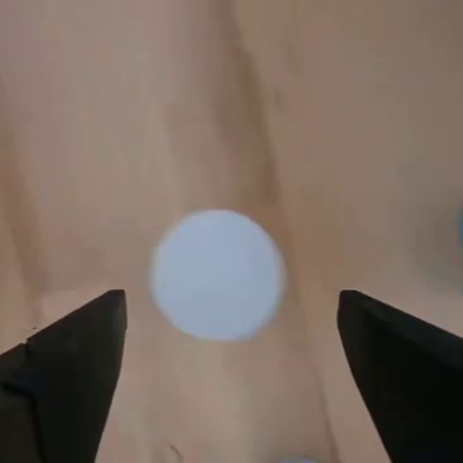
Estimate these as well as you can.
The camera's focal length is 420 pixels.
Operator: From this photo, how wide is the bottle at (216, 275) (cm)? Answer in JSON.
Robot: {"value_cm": 4.5}
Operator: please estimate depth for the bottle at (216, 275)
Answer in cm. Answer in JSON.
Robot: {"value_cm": 13.9}
